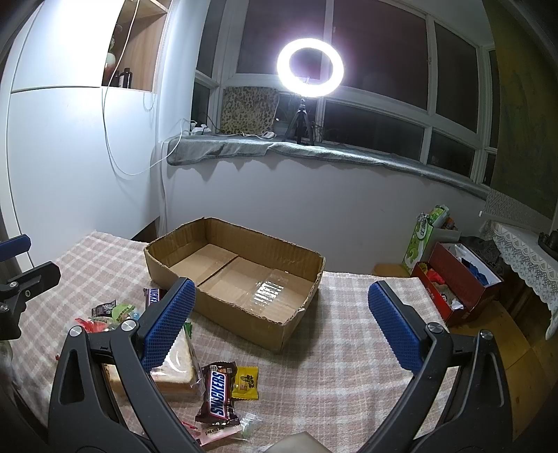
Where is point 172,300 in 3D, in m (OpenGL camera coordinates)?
(-0.048, -0.036, -0.083)

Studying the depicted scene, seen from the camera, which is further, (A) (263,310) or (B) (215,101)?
(B) (215,101)

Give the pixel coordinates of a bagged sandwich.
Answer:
[176, 373]

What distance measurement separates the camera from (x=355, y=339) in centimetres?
25.8

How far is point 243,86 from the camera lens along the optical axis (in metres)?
1.22

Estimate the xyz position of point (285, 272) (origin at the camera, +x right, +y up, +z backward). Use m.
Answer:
(0.009, -0.094, -0.378)

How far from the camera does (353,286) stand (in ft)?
1.21

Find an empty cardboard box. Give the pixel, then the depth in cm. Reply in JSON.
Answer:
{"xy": [241, 278], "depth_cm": 35.7}

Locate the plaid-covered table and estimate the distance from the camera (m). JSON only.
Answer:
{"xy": [349, 348], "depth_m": 0.243}

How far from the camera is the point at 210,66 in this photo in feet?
3.75

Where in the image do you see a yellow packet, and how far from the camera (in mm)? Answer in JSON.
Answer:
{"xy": [246, 383], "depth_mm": 181}

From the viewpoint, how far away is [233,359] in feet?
0.71

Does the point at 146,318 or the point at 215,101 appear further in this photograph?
the point at 215,101

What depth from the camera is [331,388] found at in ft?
0.62

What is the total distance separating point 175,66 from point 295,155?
66.4 cm

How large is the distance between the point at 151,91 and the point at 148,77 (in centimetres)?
6.7

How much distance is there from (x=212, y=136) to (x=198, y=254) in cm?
65.4

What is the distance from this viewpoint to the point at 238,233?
1.339 ft

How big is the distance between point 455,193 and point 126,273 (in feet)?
3.86

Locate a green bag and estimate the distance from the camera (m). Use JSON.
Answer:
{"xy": [424, 240], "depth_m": 0.732}

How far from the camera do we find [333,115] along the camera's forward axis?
1.33 m

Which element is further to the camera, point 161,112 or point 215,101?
point 215,101
